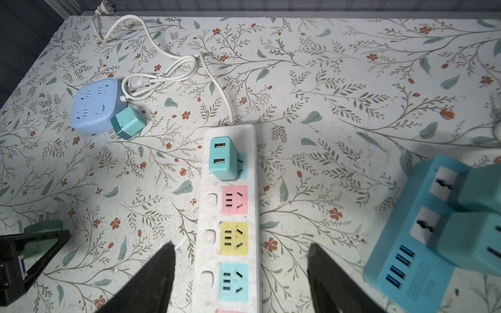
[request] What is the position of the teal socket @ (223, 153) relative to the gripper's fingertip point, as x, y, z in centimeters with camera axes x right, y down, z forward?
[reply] (-1.9, -4.9, 10.5)
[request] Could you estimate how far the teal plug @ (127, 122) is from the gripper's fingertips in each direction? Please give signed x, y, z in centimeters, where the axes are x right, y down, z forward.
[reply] (-19.7, -10.0, 21.3)
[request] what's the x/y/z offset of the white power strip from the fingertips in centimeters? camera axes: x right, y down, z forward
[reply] (-1.5, 8.3, 10.5)
